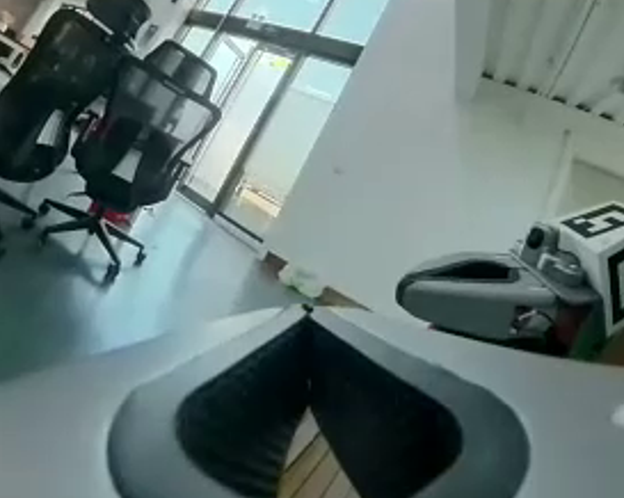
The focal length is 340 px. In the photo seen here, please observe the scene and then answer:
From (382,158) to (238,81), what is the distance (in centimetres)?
250.0

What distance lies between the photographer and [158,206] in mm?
3388

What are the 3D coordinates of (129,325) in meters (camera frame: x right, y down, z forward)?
(-0.750, 0.352, 1.407)

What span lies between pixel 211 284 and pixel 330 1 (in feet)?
12.97

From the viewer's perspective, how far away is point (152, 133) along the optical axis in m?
1.44

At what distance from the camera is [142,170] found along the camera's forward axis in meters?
1.50

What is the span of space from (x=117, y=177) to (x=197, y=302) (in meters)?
0.85

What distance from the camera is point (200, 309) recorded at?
6.347 ft

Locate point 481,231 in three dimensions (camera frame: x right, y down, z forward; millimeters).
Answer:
(1513, -94, 2984)

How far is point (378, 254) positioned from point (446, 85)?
5.983 ft

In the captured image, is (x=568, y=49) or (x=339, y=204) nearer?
(x=568, y=49)

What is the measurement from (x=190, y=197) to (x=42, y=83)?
3575mm

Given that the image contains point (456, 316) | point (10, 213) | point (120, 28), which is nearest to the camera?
point (456, 316)

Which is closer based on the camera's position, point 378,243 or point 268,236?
point 378,243

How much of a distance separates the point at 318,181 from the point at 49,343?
2.87m

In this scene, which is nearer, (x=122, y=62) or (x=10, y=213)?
(x=122, y=62)

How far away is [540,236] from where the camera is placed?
26.1 cm

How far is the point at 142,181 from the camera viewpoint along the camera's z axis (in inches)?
60.53

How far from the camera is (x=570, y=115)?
2605 millimetres

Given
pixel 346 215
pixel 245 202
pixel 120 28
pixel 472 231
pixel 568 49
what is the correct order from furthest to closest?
pixel 245 202 > pixel 346 215 > pixel 472 231 > pixel 568 49 > pixel 120 28

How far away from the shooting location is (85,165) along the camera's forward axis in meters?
1.41

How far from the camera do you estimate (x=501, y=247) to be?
2.93m

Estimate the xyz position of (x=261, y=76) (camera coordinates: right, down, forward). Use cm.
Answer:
(-70.3, -230.4, 424.1)
